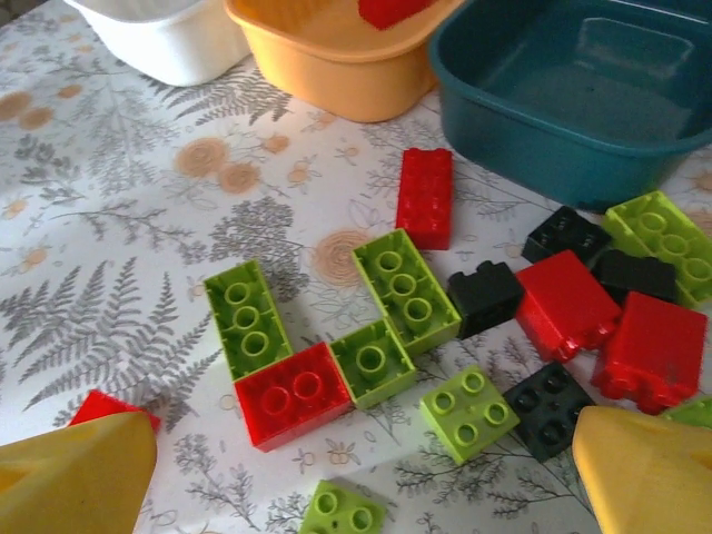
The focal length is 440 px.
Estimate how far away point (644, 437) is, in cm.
7.4
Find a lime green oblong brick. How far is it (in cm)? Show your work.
Position in the image: (250, 328)
Opposite edges: (218, 330), (275, 308)
Span in pixels = √((275 - 218)² + (330 - 308)²) = 61 px
Real span ≈ 3.1 cm
Distance from the camera = focal length × real span / span in pixels = 440 × 3.1 / 61 = 22.4 cm
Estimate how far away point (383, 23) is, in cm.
37.8
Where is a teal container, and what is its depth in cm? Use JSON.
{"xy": [580, 99], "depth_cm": 30.9}
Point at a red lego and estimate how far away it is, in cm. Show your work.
Position in the image: (424, 214)
Opposite edges: (399, 197), (452, 200)
Span in pixels = √((452 - 399)² + (200 - 197)²) = 53 px
Real span ≈ 3.1 cm
Distance from the camera = focal length × real span / span in pixels = 440 × 3.1 / 53 = 25.7 cm
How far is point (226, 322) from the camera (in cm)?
23.2
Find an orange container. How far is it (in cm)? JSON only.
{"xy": [364, 72], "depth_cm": 27.0}
